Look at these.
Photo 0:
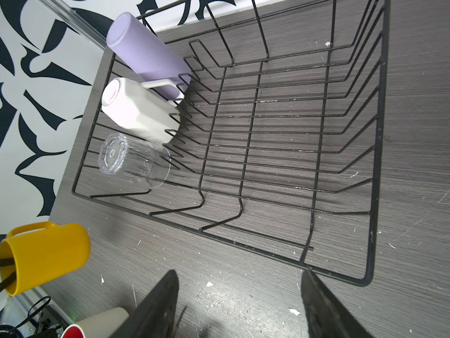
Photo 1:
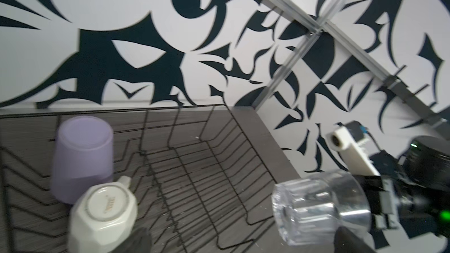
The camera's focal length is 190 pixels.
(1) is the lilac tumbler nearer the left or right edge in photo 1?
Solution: left
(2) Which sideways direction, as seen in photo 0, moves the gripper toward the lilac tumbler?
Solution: left
